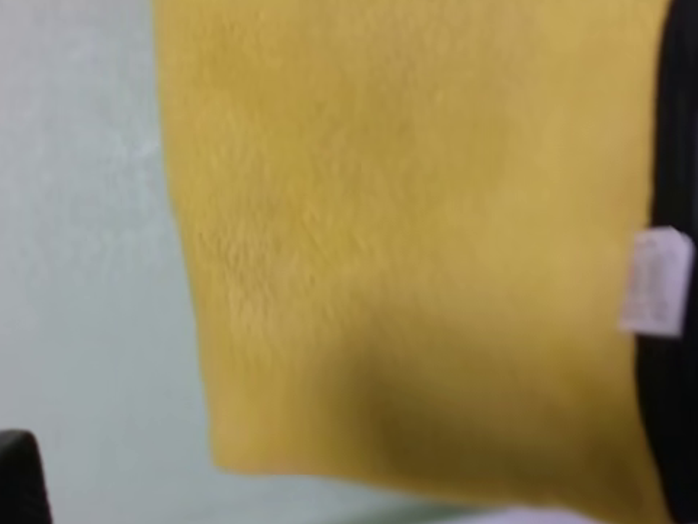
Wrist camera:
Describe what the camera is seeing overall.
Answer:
A fuzzy yellow cloth fills most of the blurry view, lying against a pale grey-green surface. A black strip runs down the right side with a small white tag on it, and a dark shape pokes in at the lower left edge.
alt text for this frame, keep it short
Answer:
Blurry close-up of yellow fabric on a pale surface
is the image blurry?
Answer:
Yes, it's blurry
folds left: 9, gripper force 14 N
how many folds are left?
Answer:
9 folds
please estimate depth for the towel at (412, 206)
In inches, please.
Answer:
9.1 in
